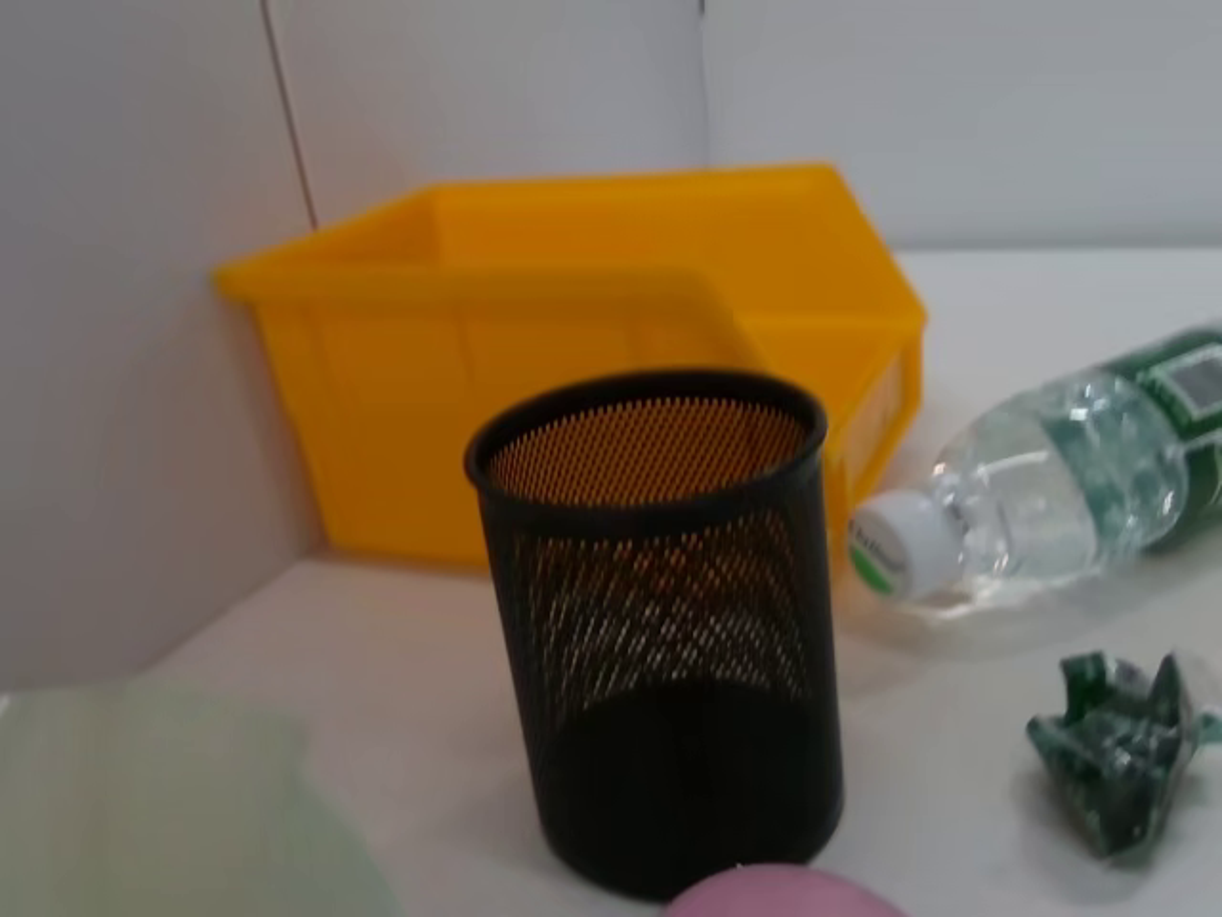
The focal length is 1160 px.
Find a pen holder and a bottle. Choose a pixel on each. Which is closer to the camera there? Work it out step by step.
Pen holder: at (661, 631), depth ≈ 24.8 cm
Bottle: at (1051, 490), depth ≈ 34.4 cm
Comparison: 24.8 < 34.4
Answer: pen holder
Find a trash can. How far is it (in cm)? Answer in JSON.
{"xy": [688, 765], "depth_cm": 26.2}
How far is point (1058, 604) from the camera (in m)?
0.360
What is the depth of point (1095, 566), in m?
0.359
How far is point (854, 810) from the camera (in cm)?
29.0
